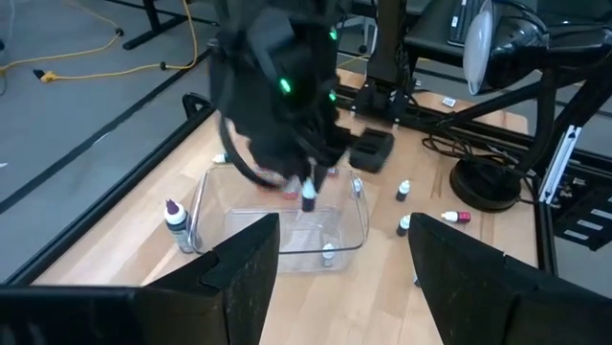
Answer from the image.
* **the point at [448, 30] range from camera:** 0.96 m
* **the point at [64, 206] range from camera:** 1.59 m
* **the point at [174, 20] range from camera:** 3.08 m
